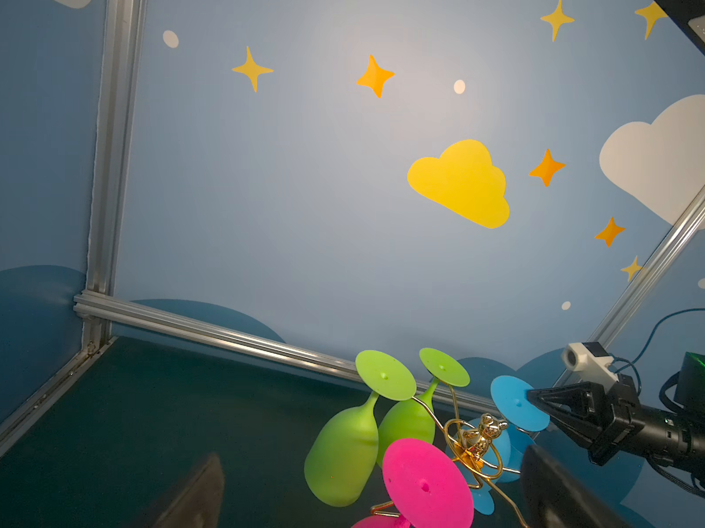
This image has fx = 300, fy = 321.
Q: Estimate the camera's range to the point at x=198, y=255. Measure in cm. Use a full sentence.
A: The distance from the camera to the point at x=198, y=255 comes out to 60.4 cm.
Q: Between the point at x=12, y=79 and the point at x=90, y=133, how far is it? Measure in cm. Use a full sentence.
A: The straight-line distance between the point at x=90, y=133 and the point at x=12, y=79 is 12.4 cm.
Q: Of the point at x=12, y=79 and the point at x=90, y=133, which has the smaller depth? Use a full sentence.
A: Of the point at x=90, y=133 and the point at x=12, y=79, the one nearer the lens is the point at x=12, y=79.
